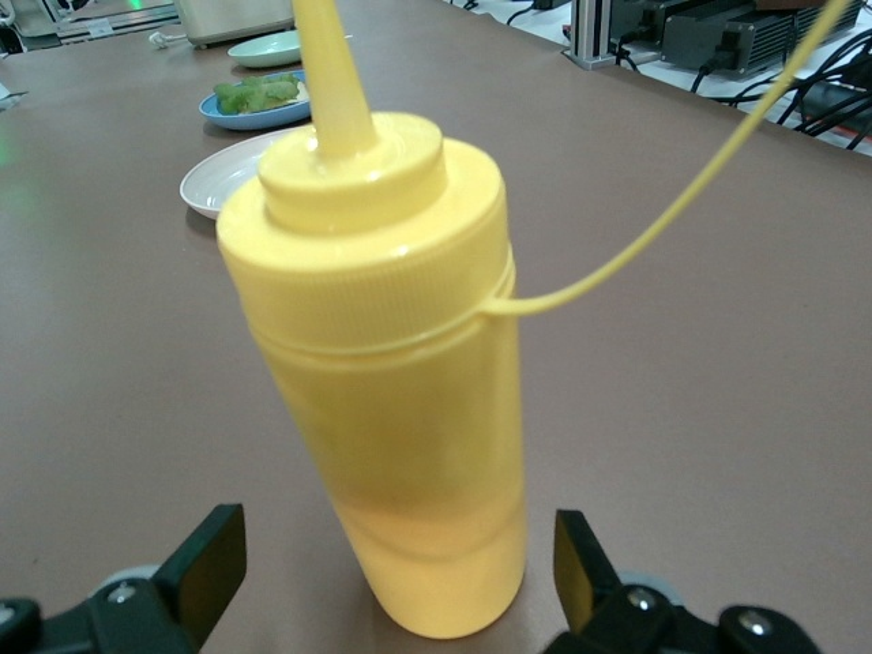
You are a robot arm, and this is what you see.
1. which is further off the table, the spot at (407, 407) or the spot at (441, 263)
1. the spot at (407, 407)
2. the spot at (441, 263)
2
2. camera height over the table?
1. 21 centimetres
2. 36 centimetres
1
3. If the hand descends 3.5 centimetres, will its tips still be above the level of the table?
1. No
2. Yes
2
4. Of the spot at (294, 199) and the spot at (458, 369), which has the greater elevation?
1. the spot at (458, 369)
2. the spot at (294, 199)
2
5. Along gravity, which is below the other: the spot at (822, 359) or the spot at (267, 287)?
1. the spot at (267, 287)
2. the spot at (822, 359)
2
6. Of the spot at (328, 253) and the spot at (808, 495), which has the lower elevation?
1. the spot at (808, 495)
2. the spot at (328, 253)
1
